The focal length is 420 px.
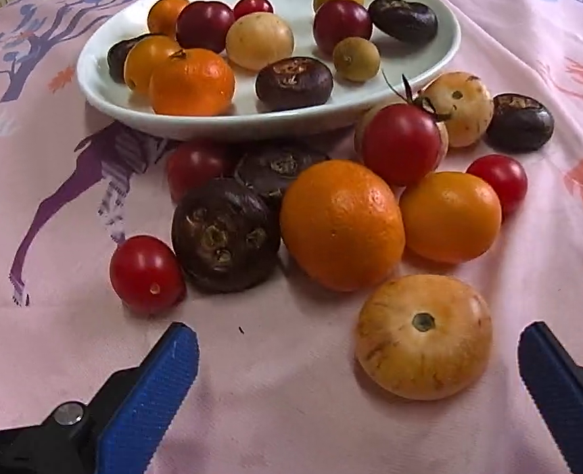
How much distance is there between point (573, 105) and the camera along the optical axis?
0.223 m

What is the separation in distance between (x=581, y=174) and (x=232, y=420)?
0.204 metres

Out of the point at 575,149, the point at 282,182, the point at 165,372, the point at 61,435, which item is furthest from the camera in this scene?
the point at 575,149

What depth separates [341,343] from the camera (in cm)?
14.4

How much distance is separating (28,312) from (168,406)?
112 millimetres

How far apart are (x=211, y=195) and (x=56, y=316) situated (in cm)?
9.0

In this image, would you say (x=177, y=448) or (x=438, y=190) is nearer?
(x=177, y=448)

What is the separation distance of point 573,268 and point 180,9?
289mm

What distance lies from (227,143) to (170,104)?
38 millimetres

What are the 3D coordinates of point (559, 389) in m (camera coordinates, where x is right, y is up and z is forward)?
(0.059, -0.036, 0.076)

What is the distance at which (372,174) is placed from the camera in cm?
13.9

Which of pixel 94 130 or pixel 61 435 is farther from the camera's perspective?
pixel 94 130

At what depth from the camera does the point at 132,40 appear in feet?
0.815

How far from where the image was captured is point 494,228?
0.478ft

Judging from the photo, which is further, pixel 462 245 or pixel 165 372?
pixel 462 245

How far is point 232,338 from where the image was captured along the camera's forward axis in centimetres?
14.9

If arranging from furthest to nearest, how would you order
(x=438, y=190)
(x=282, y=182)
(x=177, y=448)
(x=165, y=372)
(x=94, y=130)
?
1. (x=94, y=130)
2. (x=282, y=182)
3. (x=438, y=190)
4. (x=177, y=448)
5. (x=165, y=372)

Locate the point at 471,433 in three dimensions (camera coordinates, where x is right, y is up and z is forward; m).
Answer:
(0.055, -0.064, 0.113)

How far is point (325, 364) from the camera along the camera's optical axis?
0.457 ft

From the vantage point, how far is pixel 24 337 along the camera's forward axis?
154mm

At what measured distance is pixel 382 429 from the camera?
0.122m

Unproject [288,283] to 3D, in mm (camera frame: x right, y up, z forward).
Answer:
(-1, -18, 162)

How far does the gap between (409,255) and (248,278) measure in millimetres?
64
